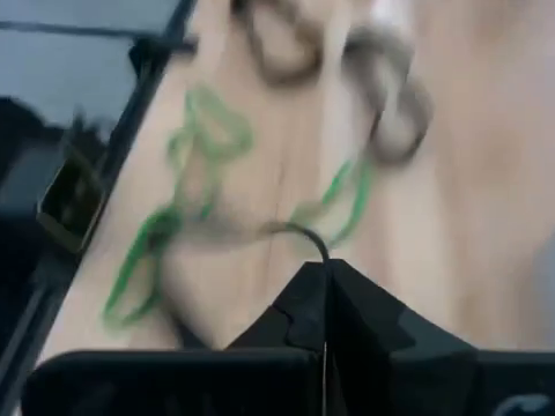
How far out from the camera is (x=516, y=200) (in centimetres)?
24.5

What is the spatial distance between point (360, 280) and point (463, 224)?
179mm

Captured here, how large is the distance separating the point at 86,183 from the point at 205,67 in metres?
0.156

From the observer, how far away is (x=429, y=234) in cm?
23.2

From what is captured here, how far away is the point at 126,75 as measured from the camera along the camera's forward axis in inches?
13.09

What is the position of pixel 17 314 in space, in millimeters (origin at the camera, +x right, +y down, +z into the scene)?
(-143, 59, 207)

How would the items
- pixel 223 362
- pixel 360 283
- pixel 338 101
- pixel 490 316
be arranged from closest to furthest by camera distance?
pixel 223 362 → pixel 360 283 → pixel 490 316 → pixel 338 101

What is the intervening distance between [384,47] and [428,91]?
0.066m

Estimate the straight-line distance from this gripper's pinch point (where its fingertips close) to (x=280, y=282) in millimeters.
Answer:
110

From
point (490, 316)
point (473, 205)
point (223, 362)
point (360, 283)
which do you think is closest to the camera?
point (223, 362)

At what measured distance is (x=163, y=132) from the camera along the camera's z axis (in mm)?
281

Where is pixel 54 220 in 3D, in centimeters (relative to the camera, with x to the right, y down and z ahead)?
(-11.8, 0.6, 20.0)

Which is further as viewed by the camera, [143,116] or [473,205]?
[143,116]

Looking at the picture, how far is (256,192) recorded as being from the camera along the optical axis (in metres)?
0.250

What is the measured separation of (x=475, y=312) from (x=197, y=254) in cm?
16.3

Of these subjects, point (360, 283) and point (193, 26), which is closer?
point (360, 283)

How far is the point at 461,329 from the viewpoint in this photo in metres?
0.199

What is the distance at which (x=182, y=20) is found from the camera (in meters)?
0.365

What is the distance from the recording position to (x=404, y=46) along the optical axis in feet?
1.115

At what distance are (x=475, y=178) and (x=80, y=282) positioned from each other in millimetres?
261

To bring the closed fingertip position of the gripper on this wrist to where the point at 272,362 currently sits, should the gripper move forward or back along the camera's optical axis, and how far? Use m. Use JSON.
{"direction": "back", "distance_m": 0.074}

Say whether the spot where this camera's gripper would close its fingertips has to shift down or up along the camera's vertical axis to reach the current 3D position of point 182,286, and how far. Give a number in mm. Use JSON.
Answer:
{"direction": "down", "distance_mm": 26}

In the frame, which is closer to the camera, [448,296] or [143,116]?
[448,296]

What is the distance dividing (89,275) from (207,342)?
0.267 feet

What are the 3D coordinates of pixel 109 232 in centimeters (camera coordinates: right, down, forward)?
(-10.4, 1.5, 23.4)

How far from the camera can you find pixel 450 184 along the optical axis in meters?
0.253

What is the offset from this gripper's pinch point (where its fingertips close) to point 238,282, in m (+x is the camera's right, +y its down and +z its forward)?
(-0.036, 0.024, 0.107)
